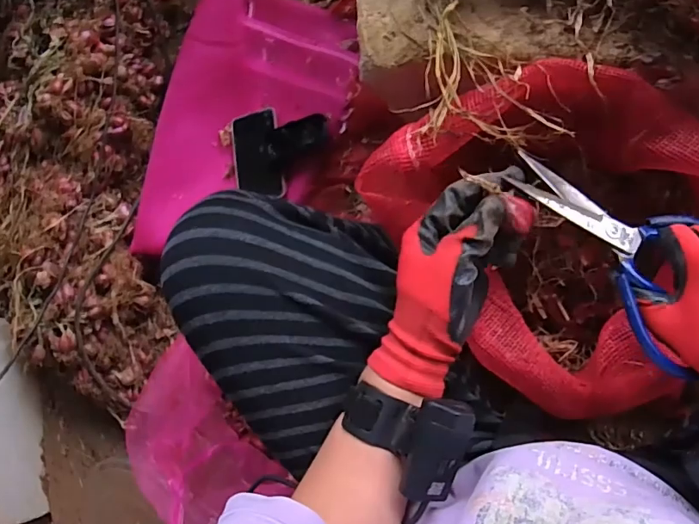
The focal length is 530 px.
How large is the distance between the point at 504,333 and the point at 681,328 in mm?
223

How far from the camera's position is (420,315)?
349mm

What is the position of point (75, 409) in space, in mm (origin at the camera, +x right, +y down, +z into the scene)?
(-681, 325, 1124)

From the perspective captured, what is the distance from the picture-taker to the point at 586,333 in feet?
1.774

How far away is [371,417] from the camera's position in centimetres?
34.8

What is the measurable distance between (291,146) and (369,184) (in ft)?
1.335

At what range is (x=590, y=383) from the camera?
0.447 metres

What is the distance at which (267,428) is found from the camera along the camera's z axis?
0.394m

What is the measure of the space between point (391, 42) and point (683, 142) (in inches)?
11.29

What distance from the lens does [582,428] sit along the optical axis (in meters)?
0.672

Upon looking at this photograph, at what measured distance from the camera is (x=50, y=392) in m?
1.195

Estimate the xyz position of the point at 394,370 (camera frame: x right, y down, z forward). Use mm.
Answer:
(30, 73, 352)

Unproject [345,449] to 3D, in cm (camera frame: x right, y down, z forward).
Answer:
(-0.5, 12.9, 35.1)

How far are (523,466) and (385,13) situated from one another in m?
0.437

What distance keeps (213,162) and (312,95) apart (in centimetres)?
21.0

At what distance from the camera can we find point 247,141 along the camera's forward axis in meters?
0.866

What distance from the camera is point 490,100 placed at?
41.8 cm
